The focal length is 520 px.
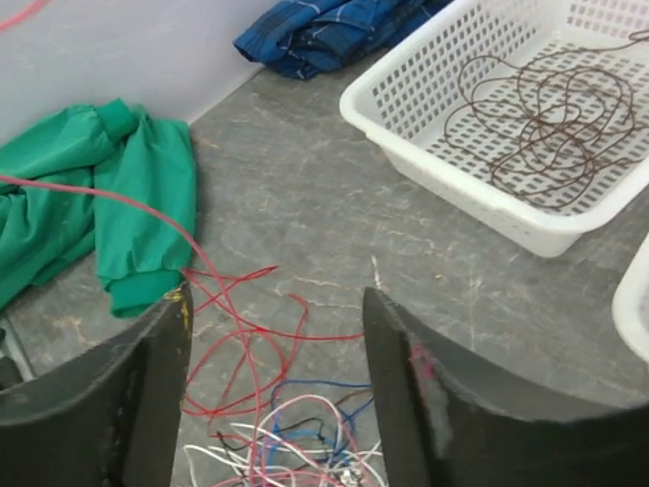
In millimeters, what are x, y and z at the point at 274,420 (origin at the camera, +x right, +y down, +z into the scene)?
(-43, 151, 443)

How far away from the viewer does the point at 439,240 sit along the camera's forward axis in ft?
1.667

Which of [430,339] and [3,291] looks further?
[3,291]

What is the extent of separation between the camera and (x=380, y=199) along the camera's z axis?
554 mm

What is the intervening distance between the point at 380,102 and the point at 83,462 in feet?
1.629

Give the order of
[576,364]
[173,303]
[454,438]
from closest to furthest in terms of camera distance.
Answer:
1. [454,438]
2. [173,303]
3. [576,364]

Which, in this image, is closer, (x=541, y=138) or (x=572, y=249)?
(x=572, y=249)

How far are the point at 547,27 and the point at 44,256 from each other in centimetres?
64.7

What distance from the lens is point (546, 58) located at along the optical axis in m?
0.605

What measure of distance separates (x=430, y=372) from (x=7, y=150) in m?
0.673

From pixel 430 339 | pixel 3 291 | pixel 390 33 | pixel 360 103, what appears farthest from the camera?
pixel 390 33

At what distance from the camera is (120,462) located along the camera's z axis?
0.271 feet

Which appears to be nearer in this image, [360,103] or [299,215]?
[360,103]

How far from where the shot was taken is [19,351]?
54.6cm

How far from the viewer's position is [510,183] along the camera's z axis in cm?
51.5

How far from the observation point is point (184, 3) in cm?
68.1

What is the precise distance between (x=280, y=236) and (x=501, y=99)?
0.943ft

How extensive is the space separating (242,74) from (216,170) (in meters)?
0.220

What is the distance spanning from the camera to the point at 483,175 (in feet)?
1.738

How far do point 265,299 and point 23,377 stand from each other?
275 millimetres

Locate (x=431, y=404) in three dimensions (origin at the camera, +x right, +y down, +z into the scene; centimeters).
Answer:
(1.7, 2.6, 8.6)

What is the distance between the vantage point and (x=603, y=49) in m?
0.588

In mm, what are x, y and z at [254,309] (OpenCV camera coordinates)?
(-70, 65, 511)
